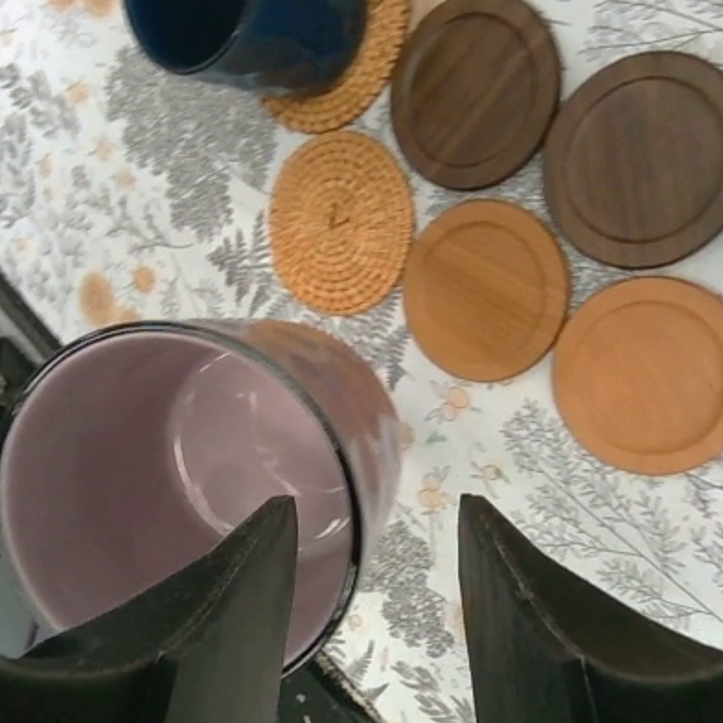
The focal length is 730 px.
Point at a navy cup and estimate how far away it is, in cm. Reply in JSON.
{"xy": [245, 22], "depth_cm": 30.2}
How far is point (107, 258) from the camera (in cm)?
51.4
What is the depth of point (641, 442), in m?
0.333
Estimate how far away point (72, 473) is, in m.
0.186
